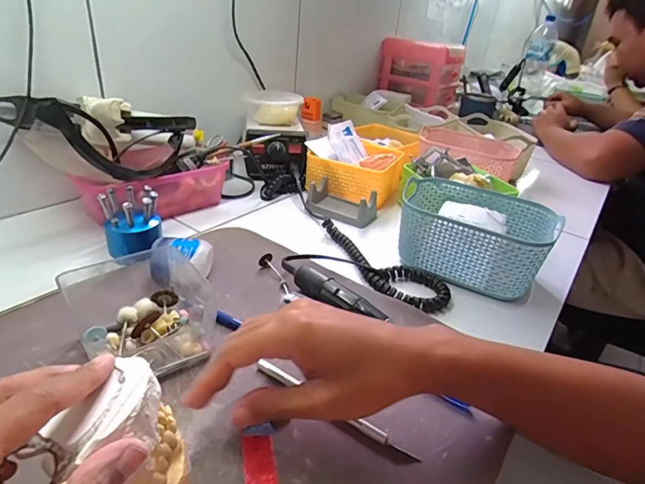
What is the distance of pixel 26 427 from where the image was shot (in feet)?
0.542

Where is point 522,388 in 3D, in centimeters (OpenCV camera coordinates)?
(13.0, 9.5, 26.8)

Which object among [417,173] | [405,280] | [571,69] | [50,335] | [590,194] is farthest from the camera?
[571,69]

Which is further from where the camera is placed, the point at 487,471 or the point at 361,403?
the point at 487,471

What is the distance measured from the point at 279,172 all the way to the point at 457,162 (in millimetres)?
284

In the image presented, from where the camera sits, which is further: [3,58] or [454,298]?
[3,58]

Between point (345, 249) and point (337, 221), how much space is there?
86 millimetres

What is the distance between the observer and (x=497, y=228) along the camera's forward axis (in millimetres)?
495

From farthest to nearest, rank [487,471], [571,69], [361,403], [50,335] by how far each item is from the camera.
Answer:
[571,69]
[50,335]
[487,471]
[361,403]

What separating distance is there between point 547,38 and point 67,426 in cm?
201.0

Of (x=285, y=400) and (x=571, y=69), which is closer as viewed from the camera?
(x=285, y=400)

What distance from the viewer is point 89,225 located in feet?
1.676

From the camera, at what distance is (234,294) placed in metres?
0.423

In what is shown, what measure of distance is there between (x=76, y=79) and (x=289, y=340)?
1.573 feet

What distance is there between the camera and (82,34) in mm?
507

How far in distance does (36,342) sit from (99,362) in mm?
177

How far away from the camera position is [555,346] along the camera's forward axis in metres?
1.465

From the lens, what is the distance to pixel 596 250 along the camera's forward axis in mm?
1050

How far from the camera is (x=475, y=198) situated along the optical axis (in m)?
0.526

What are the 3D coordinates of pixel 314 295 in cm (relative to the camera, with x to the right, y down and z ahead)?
(-0.7, 5.3, 40.7)

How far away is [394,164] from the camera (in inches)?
24.70

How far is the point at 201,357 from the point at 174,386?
2.9cm

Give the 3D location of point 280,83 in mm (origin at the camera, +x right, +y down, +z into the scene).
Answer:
(-82, -309, 803)
